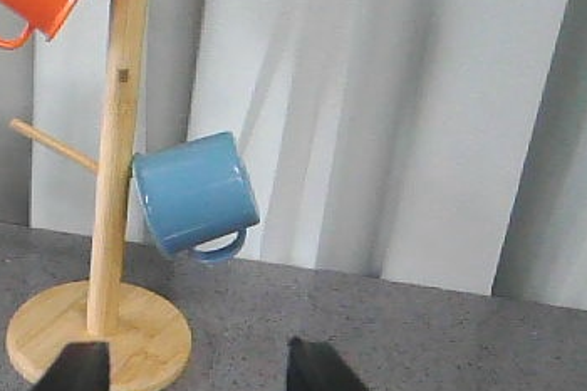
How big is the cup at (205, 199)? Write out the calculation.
Real span ~ 7.0 cm
Edges: (146, 217), (251, 187)
Span in the image = sqrt((251 - 146)**2 + (217 - 187)**2) = 109 px
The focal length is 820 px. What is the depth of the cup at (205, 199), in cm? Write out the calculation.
Depth = focal length * real span / span in the image = 820 * 7.0 / 109 = 52.7 cm
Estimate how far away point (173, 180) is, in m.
0.525
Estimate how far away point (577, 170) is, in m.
0.676
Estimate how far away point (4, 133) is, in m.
0.737
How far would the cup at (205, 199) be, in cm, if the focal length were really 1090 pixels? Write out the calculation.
Depth = focal length * real span / span in the image = 1090 * 7.0 / 109 = 70.0 cm
